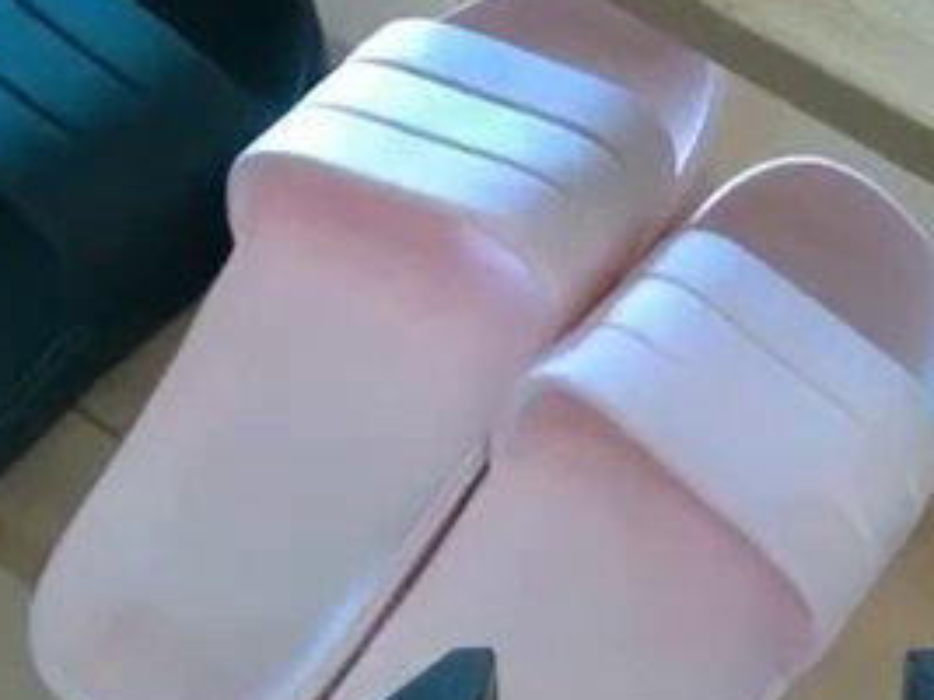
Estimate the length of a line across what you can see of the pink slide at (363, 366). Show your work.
Real size ≈ 8.6 cm
Edges: (226, 266), (486, 456)
Size in pixels = √((486 - 226)² + (456 - 266)²) = 322 px
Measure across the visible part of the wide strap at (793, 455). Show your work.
Real size ≈ 9.1 cm
Edges: (606, 308), (903, 542)
Size in pixels = √((903 - 606)² + (542 - 308)²) = 378 px
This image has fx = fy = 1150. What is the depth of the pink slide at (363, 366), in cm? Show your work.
Depth = focal length × real size / size in pixels = 1150 × 8.6 / 322 = 30.7 cm
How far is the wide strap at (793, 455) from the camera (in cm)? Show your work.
Depth = focal length × real size / size in pixels = 1150 × 9.1 / 378 = 27.7 cm
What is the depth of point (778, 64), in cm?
18.8
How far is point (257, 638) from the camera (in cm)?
26.8
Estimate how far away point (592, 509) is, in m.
0.279
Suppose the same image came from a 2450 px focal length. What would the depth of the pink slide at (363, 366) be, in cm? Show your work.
Depth = focal length × real size / size in pixels = 2450 × 8.6 / 322 = 65.4 cm
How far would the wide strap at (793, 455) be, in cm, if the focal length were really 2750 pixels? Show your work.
Depth = focal length × real size / size in pixels = 2750 × 9.1 / 378 = 66.2 cm
